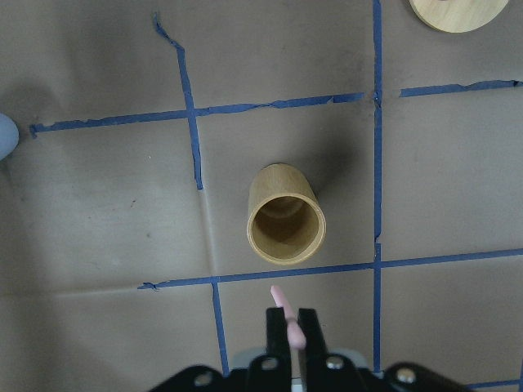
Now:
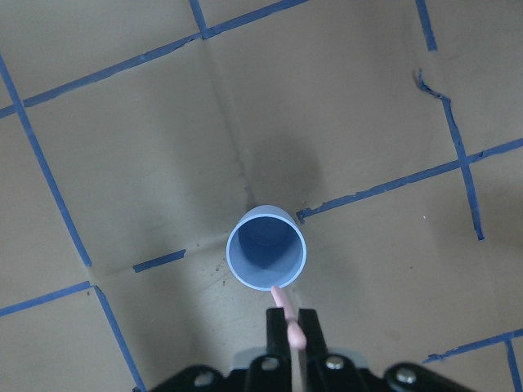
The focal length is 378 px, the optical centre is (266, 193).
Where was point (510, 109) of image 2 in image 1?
[239, 72]
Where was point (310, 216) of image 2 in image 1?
[42, 131]
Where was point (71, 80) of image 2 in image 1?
out of view
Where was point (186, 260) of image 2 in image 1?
out of view
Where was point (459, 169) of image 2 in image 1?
[186, 119]
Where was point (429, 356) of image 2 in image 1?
[144, 283]
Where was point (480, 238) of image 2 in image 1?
[200, 187]
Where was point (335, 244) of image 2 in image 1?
[64, 164]
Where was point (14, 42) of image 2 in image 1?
out of view
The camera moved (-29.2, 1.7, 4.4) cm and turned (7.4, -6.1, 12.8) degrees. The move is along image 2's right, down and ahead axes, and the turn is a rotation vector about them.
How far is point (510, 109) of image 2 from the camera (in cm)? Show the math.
Match in image 1: (239, 72)
Lens distortion: small
Corrected for the turn = (239, 72) rotated by (-7.4, 6.1, -12.8) degrees = (259, 128)
Parallax in x = 259 - 510 = -251 px
Pixels from centre = 259 - 266 = -7 px
Depth = (focal length × move right - pixels from centre × move ahead) / parallax = (378 × (-29.2) - (-7) × 4.4) / (-251) = (-11037.6 - (-30.8)) / (-251) = -11006.8 / (-251) = 43.9 cm
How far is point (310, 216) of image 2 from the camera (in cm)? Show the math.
Match in image 1: (42, 131)
Lens distortion: small
Corrected for the turn = (42, 131) rotated by (-7.4, 6.1, -12.8) degrees = (92, 226)
Parallax in x = 92 - 310 = -218 px
Pixels from centre = 92 - 266 = -174 px
Depth = (focal length × move right - pixels from centre × move ahead) / parallax = (378 × (-29.2) - (-174) × 4.4) / (-218) = (-11037.6 - (-765.6)) / (-218) = -10272 / (-218) = 47.1 cm
